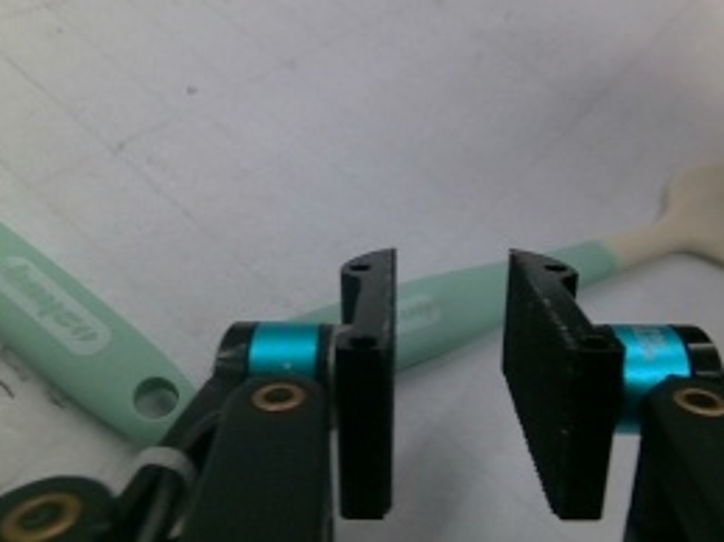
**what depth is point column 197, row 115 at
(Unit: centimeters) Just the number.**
15.2

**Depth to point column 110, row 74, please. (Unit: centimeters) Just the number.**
15.2

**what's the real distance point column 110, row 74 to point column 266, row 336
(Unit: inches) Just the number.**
4.2

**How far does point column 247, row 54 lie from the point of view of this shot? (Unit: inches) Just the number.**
6.7

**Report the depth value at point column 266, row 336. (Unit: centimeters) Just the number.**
7.5

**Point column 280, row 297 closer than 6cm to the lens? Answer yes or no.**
no

